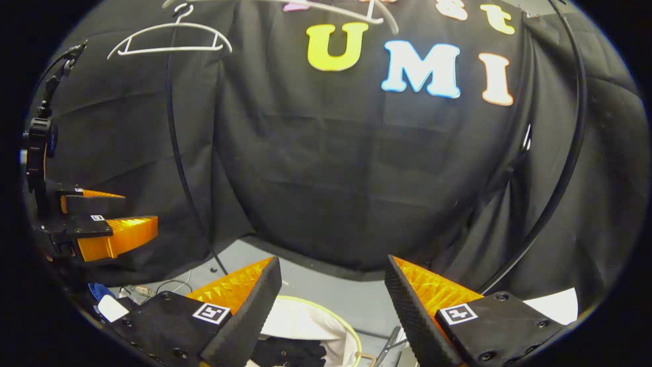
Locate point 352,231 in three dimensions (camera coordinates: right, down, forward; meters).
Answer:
(0.138, 0.287, 1.076)

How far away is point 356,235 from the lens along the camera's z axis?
1.08 metres

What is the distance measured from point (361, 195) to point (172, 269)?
3.720ft

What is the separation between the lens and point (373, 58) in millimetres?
782

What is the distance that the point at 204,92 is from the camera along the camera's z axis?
92.9 cm

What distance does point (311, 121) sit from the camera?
3.130ft

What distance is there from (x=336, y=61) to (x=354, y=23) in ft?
0.86

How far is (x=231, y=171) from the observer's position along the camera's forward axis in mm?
1165

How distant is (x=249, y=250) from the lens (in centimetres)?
116.6

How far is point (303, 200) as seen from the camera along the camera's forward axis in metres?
1.09

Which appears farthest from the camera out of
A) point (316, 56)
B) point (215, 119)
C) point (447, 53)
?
point (215, 119)

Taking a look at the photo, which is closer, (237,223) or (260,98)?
(260,98)

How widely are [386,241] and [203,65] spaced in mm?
1482

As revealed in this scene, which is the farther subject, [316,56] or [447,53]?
[316,56]

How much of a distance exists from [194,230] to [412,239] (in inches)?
46.57

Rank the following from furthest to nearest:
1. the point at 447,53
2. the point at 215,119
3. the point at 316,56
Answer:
the point at 215,119, the point at 316,56, the point at 447,53

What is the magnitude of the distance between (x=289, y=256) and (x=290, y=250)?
0.05m

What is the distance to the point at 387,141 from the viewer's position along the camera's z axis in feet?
2.90

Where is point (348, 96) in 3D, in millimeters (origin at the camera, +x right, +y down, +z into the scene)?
(99, -440, 870)

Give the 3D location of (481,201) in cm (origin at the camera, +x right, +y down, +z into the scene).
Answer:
(81.2, 12.0, 90.0)

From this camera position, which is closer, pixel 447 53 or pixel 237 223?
pixel 447 53

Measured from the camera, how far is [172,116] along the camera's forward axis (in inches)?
15.99

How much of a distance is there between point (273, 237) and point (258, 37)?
52.82 inches
